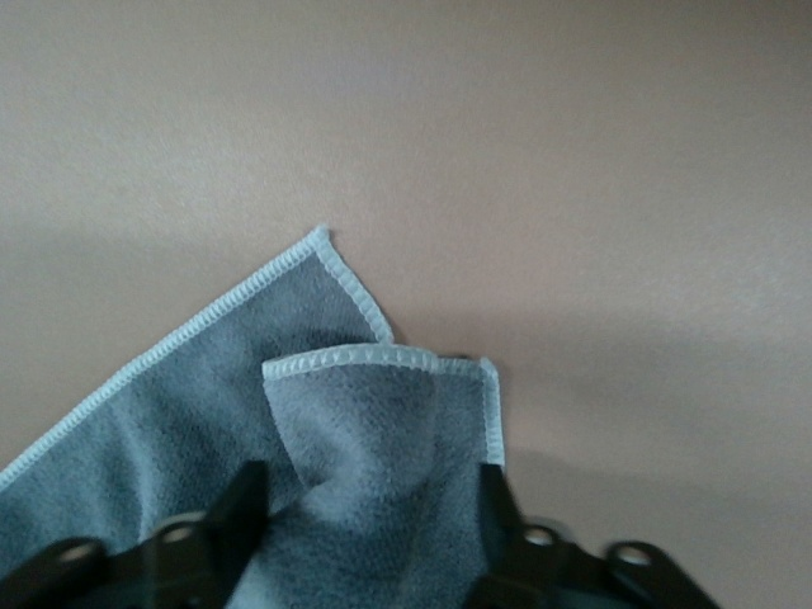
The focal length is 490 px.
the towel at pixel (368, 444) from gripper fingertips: 0.042 m
